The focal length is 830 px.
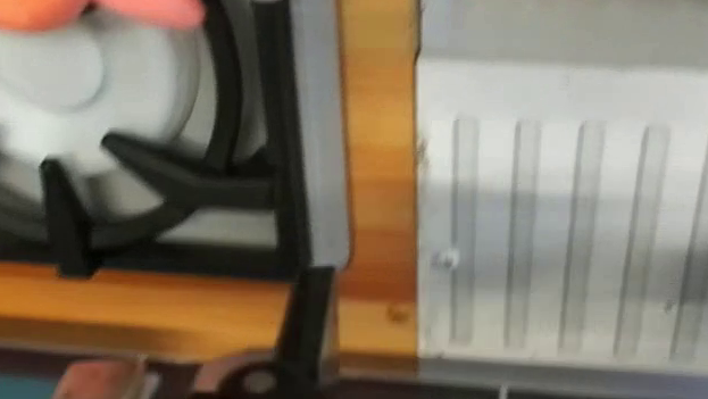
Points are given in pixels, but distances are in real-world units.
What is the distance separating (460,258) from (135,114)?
0.11 meters

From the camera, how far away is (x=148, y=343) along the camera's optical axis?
31.5 cm

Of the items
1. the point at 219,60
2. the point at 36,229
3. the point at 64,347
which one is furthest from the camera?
the point at 64,347

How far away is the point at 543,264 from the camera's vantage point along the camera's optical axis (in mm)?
261

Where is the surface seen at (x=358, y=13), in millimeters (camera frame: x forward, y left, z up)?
(233, -2, 52)

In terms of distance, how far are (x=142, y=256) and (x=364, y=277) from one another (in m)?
0.07

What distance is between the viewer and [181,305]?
0.991 ft

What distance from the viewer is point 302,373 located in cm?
11.5

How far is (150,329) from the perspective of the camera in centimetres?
31.1

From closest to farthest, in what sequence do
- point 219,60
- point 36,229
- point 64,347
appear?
point 219,60
point 36,229
point 64,347

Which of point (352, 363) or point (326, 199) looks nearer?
point (326, 199)

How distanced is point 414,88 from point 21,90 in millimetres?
111

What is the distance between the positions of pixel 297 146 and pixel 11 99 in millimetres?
84

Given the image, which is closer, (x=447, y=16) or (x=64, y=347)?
(x=447, y=16)

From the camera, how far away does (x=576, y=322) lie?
0.27 metres

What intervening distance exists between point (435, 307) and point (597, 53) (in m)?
0.10

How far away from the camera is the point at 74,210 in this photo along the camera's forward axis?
255 millimetres

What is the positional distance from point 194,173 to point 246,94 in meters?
0.03

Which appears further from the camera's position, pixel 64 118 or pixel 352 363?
pixel 352 363

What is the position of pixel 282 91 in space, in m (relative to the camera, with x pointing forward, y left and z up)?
(0.227, 0.019, 0.029)

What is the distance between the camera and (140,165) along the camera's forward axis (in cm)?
24.1

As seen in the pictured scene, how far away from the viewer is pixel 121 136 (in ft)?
0.80

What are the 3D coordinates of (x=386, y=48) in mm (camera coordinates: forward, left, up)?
(237, -10, 43)
